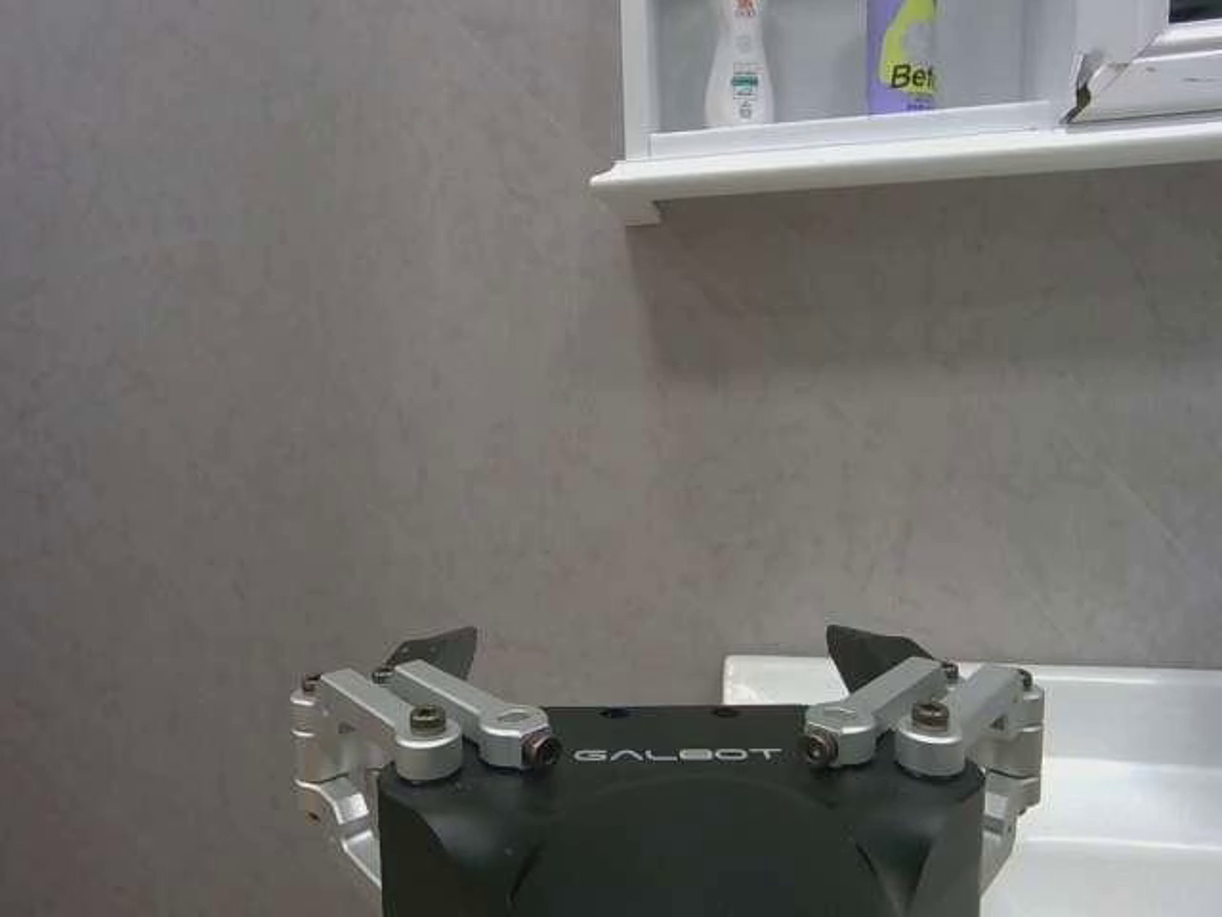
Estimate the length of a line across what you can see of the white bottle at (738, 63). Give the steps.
Real size ≈ 3.7 cm
Edge pixels: (713, 63), (766, 63)
Size in the image = 766 − 713 = 53 px
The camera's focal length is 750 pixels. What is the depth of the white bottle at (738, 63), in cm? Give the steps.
Depth = focal length × real size / size in the image = 750 × 3.7 / 53 = 52.4 cm
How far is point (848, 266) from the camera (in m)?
0.584
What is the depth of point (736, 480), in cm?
62.5
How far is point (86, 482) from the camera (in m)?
0.742
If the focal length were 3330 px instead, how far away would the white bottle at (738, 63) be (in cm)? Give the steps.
Depth = focal length × real size / size in the image = 3330 × 3.7 / 53 = 232.5 cm
